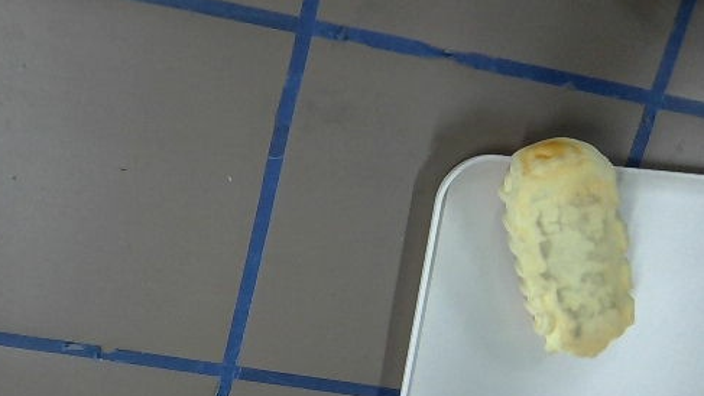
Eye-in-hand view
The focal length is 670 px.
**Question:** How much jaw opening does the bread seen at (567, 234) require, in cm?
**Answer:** 6.7 centimetres.

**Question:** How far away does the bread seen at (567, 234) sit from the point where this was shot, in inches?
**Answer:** 15.8 inches.

